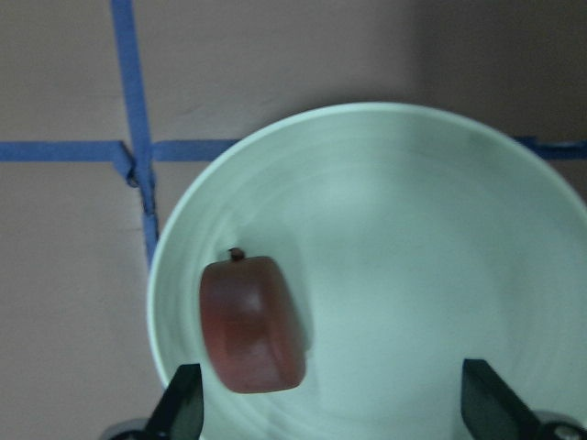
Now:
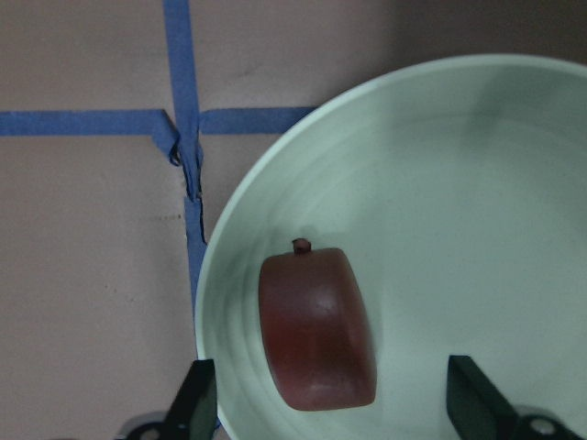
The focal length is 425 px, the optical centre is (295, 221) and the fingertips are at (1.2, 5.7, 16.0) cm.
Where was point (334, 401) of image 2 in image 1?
[262, 384]
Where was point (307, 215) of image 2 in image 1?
[245, 228]
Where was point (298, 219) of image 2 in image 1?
[237, 231]
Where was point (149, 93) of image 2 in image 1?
[110, 128]
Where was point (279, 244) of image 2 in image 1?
[222, 251]
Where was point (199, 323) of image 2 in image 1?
[152, 319]
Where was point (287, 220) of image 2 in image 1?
[227, 232]
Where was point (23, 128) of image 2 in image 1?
[7, 156]
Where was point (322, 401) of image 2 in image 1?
[253, 384]
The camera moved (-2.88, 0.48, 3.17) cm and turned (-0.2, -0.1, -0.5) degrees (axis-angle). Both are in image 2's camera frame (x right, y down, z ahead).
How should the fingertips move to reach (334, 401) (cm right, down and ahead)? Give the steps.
In image 1: (262, 384)
Lens distortion: small
Without the rotation = (262, 384) rotated by (0.2, 0.1, 0.5) degrees = (261, 382)
Shift in x = 261 - 334 = -73 px
Pixels from centre = 261 - 295 = -34 px
Depth = (focal length * move right - pixels from centre * move ahead) / shift = (425 * (-2.88) - (-34) * 3.17) / (-73) = (-1224 - (-107.78)) / (-73) = -1116.22 / (-73) = 15.3 cm
Right of the camera = (x - centre x) * depth / focal length = (334 - 295) * 15.3 / 425 = 1.4 cm
Down from the camera = (y - centre y) * depth / focal length = (401 - 221) * 15.3 / 425 = 6.5 cm
Offset = (right, down, depth) - fingertips = (1.4, 6.5, 15.3) - (1.2, 5.7, 16.0) = (0.2, 0.8, -0.7) cm
Would closing now pinch that exact spot? yes
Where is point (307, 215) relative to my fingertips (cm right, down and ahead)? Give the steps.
In image 1: (245, 228)
Lens distortion: small
Without the rotation = (245, 228) rotated by (0.2, 0.1, 0.5) degrees = (246, 226)
Shift in x = 246 - 307 = -61 px
Pixels from centre = 246 - 295 = -49 px
Depth = (focal length * move right - pixels from centre * move ahead) / shift = (425 * (-2.88) - (-49) * 3.17) / (-61) = (-1224 - (-155.33)) / (-61) = -1068.67 / (-61) = 17.5 cm
Right of the camera = (x - centre x) * depth / focal length = (307 - 295) * 17.5 / 425 = 0.5 cm
Down from the camera = (y - centre y) * depth / focal length = (215 - 221) * 17.5 / 425 = -0.2 cm
Offset = (right, down, depth) - fingertips = (0.5, -0.2, 17.5) - (1.2, 5.7, 16.0) = (-0.7, -5.9, 1.5) cm
Would closing now pinch that exact spot? no
